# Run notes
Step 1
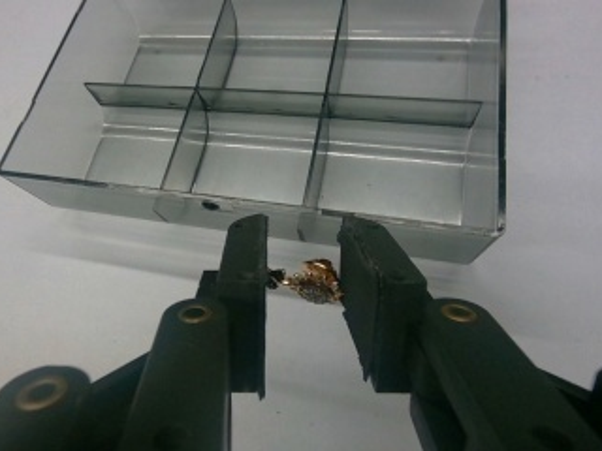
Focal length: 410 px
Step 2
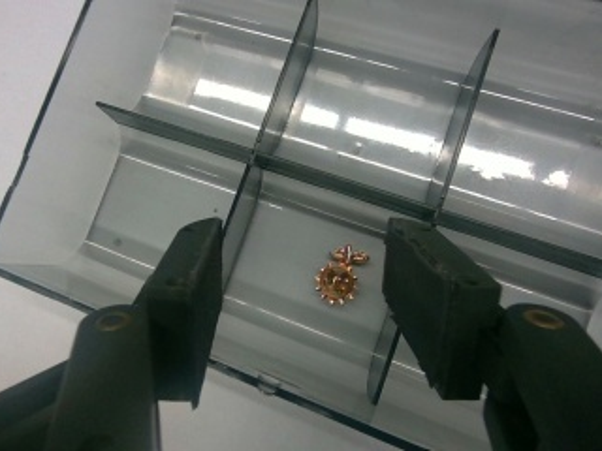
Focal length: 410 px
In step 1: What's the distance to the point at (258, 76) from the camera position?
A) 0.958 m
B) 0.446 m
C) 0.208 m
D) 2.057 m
C
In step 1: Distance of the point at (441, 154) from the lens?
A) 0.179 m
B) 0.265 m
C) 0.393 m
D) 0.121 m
A
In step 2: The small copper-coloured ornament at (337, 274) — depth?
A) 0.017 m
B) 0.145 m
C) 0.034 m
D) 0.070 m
B
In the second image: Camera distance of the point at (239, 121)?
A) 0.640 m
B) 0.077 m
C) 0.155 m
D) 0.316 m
C
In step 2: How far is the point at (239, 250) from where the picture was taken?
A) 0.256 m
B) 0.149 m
B
